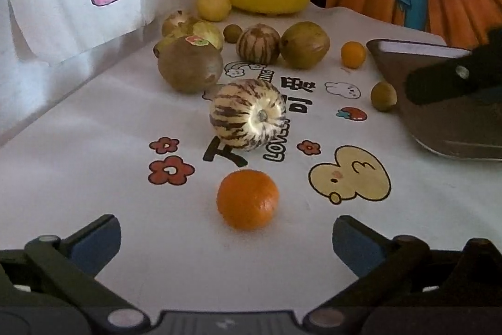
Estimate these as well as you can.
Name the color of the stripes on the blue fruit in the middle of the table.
The striped fruit in the middle isn't blue; it is cream-colored with dark brown stripes.
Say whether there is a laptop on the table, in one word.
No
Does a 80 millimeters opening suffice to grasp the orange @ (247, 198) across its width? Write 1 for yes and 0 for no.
1
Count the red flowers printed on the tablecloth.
There are three red flowers printed on the tablecloth.
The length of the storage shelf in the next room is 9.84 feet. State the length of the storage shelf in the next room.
The storage shelf in the next room is 9.84 feet long.
